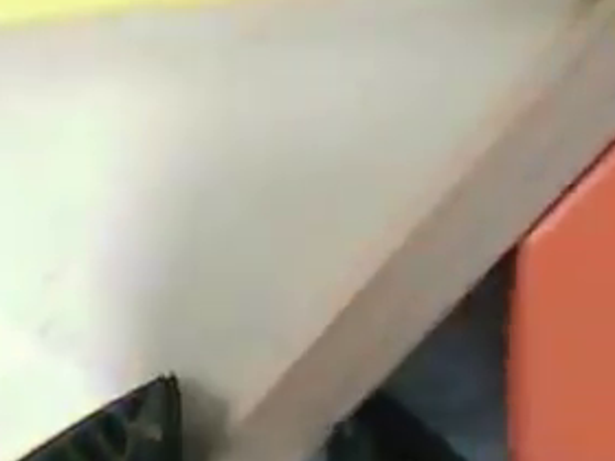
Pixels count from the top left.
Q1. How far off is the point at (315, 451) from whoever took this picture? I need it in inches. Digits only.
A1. 5.0

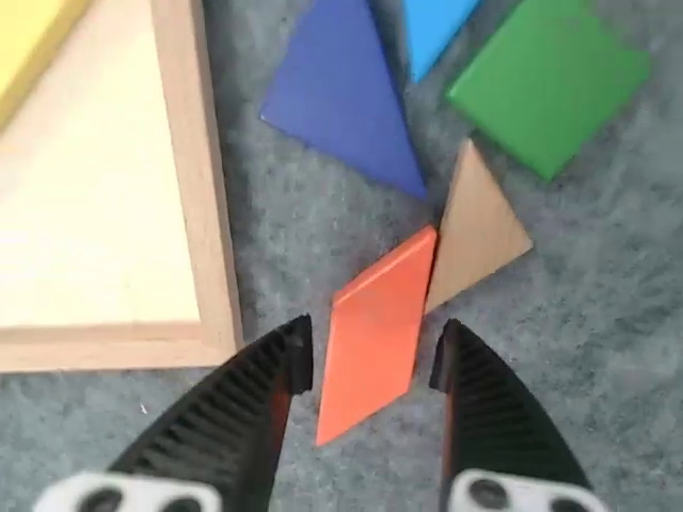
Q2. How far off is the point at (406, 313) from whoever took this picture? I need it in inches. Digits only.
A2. 5.4

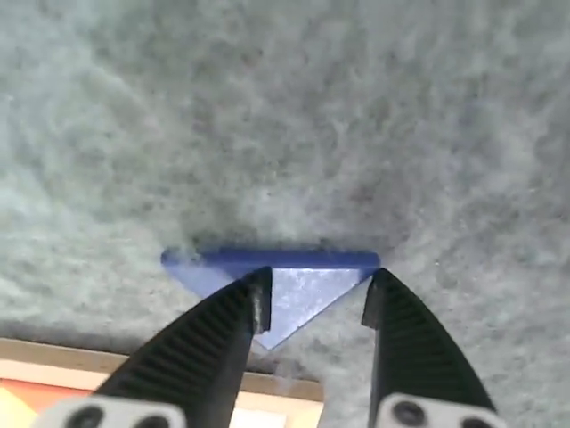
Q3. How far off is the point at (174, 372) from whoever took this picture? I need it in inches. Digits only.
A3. 3.4

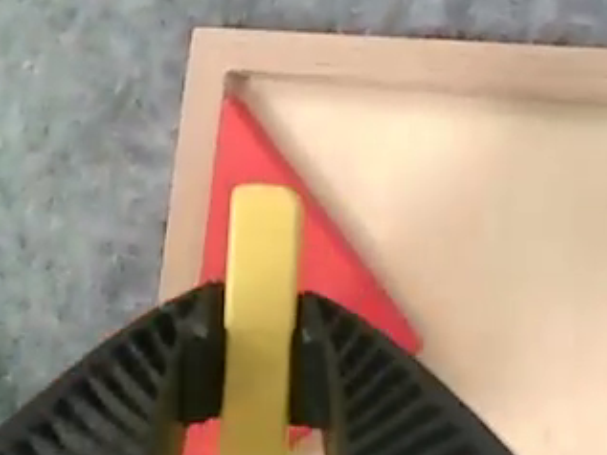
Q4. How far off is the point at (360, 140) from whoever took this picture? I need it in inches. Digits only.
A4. 7.5

